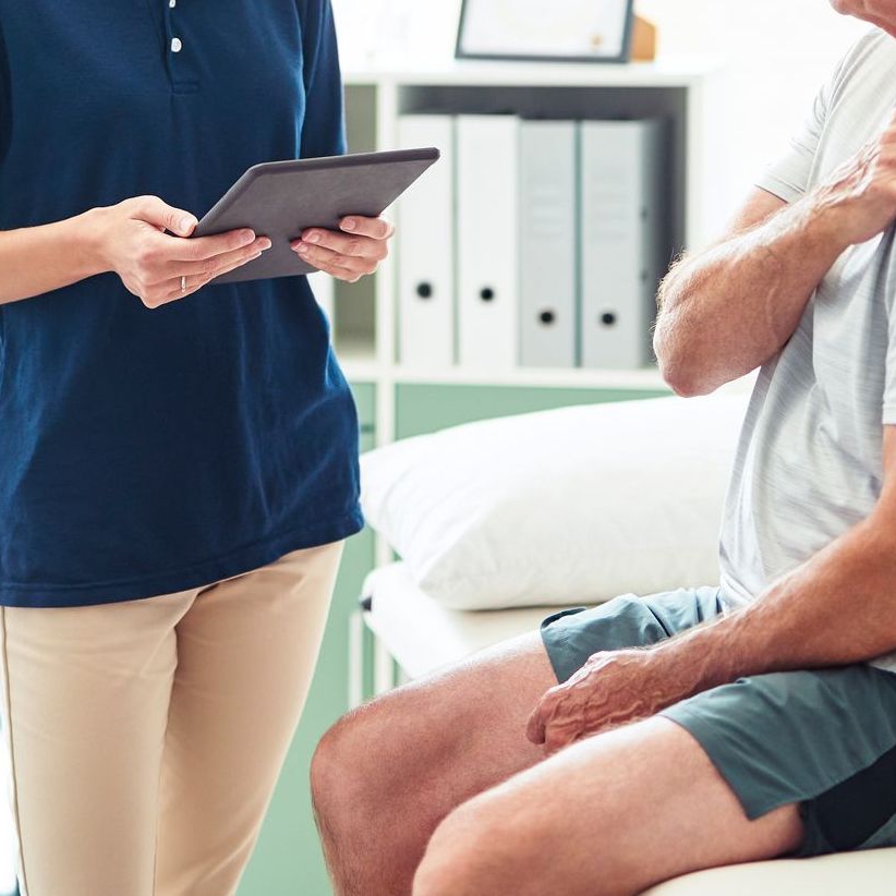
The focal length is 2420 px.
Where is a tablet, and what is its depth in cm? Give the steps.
Pixel: (309, 202)
Edge pixels: (194, 234), (437, 153)
Span in the image = √((437 − 194)² + (234 − 153)²) = 256 px
True span ≈ 23.3 cm
Distance = focal length × true span / span in the image = 2420 × 23.3 / 256 = 220.3 cm
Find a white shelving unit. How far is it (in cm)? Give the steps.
Pixel: (524, 98)
Edge pixels: (349, 699), (639, 63)
Span in the image = √((639 − 349)² + (699 − 63)²) = 699 px
True span ≈ 92.0 cm
Distance = focal length × true span / span in the image = 2420 × 92.0 / 699 = 318.5 cm
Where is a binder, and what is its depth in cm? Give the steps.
Pixel: (486, 239)
Edge pixels: (486, 116), (486, 367)
Span in the image = 367 − 116 = 251 px
True span ≈ 32.5 cm
Distance = focal length × true span / span in the image = 2420 × 32.5 / 251 = 313.3 cm
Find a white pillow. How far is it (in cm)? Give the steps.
Pixel: (558, 503)
Edge pixels: (371, 523), (727, 476)
Span in the image = √((727 − 371)² + (523 − 476)²) = 359 px
True span ≈ 40.3 cm
Distance = focal length × true span / span in the image = 2420 × 40.3 / 359 = 271.7 cm
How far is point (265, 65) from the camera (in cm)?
236.0
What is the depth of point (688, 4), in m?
3.48
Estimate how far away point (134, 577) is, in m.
2.30
